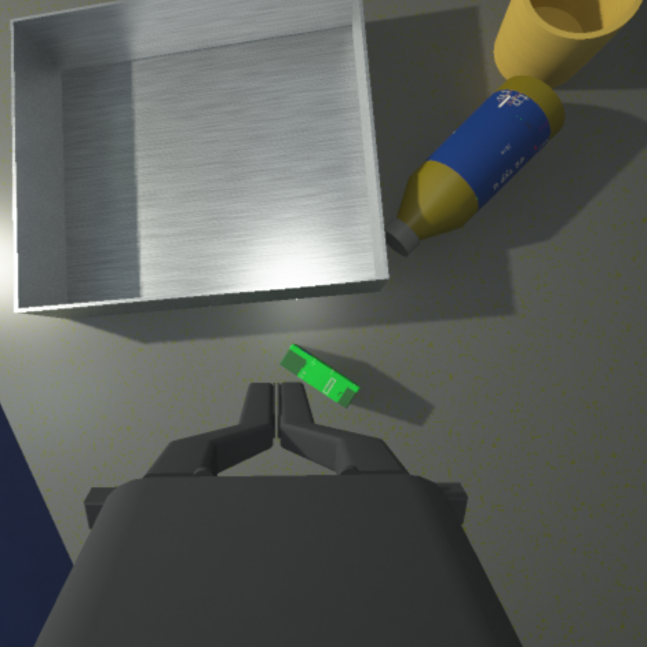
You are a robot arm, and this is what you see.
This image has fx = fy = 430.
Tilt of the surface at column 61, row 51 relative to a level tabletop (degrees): 90
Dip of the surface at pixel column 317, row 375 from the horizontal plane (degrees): 0
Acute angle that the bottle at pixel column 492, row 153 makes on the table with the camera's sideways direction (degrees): 45
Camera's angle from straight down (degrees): 4
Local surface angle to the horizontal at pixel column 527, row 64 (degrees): 86
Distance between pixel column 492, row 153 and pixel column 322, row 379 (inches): 8.1
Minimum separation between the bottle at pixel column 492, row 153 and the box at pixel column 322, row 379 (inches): 4.2
